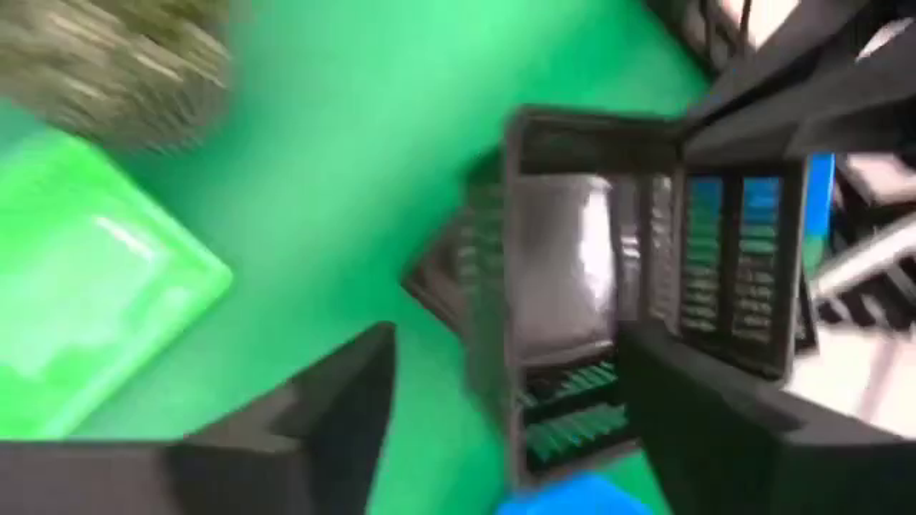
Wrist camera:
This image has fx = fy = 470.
Distance from the claw tips to the corner green basket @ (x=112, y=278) is estimated at 30.0 centimeters.
